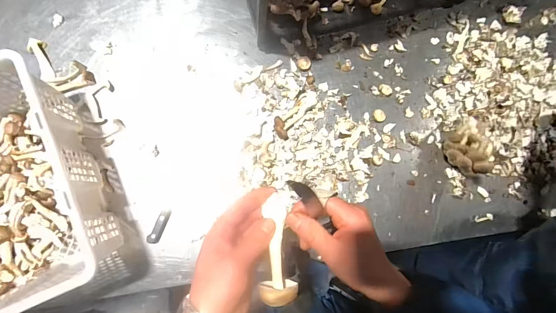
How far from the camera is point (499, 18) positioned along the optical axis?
2.353 ft

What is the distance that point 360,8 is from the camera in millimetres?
663

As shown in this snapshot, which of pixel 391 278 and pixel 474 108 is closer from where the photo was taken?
pixel 391 278

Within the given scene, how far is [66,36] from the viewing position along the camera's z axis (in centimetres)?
61.9

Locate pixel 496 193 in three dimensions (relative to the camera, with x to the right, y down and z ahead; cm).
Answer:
(47.1, 8.0, 65.5)

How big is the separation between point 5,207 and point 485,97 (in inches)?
38.13

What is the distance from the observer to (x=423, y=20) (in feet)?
2.293

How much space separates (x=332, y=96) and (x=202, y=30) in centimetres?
31.0

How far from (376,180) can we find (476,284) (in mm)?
313

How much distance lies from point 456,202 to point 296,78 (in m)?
0.426

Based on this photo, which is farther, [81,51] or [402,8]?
[402,8]

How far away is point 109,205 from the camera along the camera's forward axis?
0.584 m

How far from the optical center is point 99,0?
635mm

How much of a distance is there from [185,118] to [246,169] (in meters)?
0.160

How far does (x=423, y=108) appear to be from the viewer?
662 mm

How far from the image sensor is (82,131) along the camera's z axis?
0.600 m

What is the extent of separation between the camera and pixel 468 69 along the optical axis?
685 mm

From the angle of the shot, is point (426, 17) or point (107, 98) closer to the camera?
point (107, 98)

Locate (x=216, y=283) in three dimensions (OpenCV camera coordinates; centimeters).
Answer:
(-5.5, 11.3, 27.1)

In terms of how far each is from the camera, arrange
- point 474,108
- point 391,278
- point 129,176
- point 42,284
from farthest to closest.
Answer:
point 474,108, point 129,176, point 42,284, point 391,278

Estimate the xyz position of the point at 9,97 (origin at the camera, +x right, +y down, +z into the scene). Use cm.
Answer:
(-49.8, -11.0, 56.6)

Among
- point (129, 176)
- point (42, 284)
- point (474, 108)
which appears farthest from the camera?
point (474, 108)

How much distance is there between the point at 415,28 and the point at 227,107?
1.517 feet
